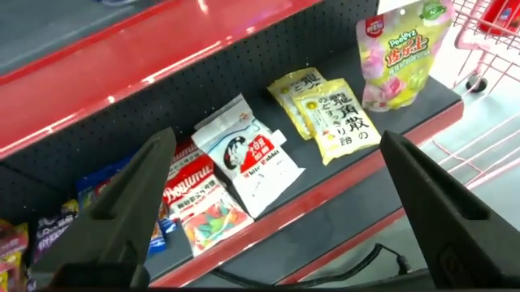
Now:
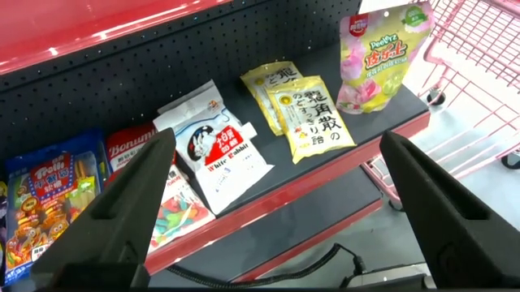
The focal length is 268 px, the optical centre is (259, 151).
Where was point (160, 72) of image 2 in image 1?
[194, 92]
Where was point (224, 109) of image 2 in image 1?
[254, 119]
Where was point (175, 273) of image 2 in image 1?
[222, 278]
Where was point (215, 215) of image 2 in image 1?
[254, 218]
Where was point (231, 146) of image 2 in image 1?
[263, 153]
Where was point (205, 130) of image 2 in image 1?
[238, 140]
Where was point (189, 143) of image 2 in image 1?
[225, 153]
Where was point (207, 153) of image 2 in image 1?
[242, 162]
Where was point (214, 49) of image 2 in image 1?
[241, 65]
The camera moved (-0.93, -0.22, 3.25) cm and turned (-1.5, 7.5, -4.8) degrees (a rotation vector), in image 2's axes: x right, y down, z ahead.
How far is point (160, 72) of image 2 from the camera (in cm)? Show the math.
Match in image 1: (194, 92)
Lens distortion: small
Without the rotation = (194, 92) rotated by (1.5, -7.5, 4.8) degrees = (161, 75)
Parallax in y = 75 - 72 = 3 px, too small to triangulate
Depth: about 52.9 cm
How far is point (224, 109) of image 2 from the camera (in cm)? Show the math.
Match in image 1: (254, 119)
Lens distortion: small
Without the rotation = (254, 119) rotated by (1.5, -7.5, 4.8) degrees = (222, 110)
Parallax in x = 222 - 224 = -2 px, too small to triangulate
Depth: about 53.0 cm
